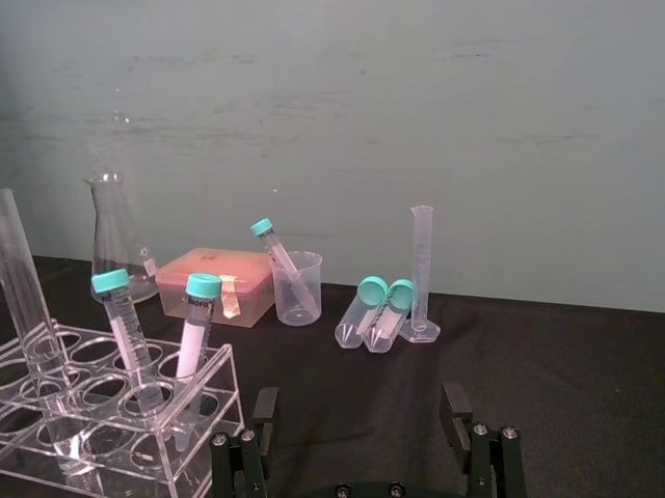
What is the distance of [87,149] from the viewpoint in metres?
0.912

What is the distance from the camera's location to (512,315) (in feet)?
1.469

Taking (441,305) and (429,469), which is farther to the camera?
(441,305)

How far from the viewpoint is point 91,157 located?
3.003 ft

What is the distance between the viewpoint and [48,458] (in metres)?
0.284

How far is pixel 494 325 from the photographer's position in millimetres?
433

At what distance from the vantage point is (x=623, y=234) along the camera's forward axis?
25.56 inches

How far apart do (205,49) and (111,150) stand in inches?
12.81

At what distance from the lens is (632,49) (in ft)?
1.876

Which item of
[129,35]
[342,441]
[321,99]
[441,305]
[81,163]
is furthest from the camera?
[81,163]

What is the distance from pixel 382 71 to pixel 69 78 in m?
0.675

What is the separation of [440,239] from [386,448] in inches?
20.14

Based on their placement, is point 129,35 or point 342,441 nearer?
point 342,441

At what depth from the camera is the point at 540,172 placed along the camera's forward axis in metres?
0.655

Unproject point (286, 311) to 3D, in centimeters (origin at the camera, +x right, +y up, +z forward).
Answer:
(-5.4, -6.1, 44.2)

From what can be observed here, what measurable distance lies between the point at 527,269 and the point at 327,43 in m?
0.520

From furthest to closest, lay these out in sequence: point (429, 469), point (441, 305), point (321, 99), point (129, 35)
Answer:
point (129, 35) > point (321, 99) > point (441, 305) > point (429, 469)

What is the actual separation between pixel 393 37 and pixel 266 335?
0.515m

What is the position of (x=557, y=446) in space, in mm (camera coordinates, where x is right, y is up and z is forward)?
(155, -134, 284)

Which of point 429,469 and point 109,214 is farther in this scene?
point 109,214

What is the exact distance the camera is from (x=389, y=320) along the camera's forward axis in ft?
1.399

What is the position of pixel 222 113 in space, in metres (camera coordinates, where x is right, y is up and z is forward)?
(-0.221, 0.276, 0.791)

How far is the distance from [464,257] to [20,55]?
3.353 feet
